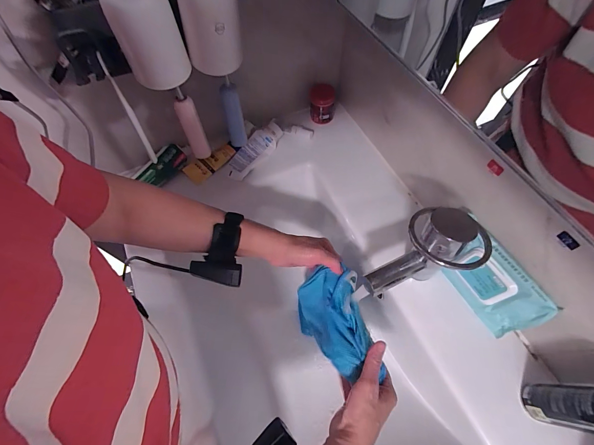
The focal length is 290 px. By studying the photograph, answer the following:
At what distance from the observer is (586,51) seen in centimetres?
33.6

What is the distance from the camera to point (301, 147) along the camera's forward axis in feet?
1.97

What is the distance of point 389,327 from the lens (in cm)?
50.7

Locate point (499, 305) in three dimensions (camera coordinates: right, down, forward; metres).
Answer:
(0.278, 0.114, 0.399)

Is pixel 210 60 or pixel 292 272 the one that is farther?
pixel 292 272

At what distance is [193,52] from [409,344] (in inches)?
21.15

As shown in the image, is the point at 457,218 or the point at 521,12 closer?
the point at 457,218

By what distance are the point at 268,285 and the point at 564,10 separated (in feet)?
1.96

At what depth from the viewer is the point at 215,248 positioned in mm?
392

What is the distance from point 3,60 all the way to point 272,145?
39.1 centimetres

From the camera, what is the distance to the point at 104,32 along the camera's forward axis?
13.10 inches

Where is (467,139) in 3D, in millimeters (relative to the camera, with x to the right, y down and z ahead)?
(213, -103, 363)

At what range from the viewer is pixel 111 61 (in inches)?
13.92

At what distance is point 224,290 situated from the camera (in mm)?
572

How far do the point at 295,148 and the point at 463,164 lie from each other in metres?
0.31

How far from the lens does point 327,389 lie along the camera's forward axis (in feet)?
1.77

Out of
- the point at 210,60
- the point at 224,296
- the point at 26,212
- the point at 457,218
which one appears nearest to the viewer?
the point at 26,212

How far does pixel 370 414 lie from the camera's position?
1.049ft

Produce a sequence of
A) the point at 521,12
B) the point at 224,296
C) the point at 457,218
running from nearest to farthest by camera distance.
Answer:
the point at 457,218
the point at 521,12
the point at 224,296

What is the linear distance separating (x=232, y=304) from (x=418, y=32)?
0.71m

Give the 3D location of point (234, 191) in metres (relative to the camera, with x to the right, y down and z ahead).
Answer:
(-0.125, -0.063, 0.580)

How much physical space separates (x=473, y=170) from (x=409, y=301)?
223 mm

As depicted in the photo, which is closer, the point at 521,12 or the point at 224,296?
the point at 521,12
